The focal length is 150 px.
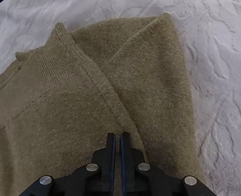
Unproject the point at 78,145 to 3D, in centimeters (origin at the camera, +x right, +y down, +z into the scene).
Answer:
(-3.5, 4.0, 12.0)

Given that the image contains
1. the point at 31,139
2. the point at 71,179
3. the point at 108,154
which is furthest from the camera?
the point at 31,139

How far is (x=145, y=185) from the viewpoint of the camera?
2.70 inches

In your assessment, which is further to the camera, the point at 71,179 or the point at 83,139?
the point at 83,139

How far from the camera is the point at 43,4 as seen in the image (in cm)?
18.8

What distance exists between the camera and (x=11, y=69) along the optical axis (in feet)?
0.631

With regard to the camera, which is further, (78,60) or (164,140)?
(78,60)

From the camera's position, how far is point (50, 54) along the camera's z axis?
0.154m

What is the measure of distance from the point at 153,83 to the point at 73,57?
0.269ft

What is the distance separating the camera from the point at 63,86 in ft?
0.452

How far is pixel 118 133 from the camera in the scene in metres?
0.111

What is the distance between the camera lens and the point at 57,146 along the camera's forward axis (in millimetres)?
126

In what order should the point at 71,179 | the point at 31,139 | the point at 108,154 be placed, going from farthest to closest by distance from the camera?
the point at 31,139 > the point at 108,154 > the point at 71,179

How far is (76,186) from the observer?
62 millimetres

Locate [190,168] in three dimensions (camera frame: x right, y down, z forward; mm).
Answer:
(47, 47, 86)

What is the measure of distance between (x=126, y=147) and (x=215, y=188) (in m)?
0.072

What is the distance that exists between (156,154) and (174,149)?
0.014 metres

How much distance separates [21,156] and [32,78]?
94mm

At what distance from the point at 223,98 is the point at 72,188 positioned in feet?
0.348

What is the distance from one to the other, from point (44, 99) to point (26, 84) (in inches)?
1.87

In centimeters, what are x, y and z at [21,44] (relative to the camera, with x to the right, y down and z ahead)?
(-16.3, -8.8, 19.9)

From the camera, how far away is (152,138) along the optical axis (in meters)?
0.102
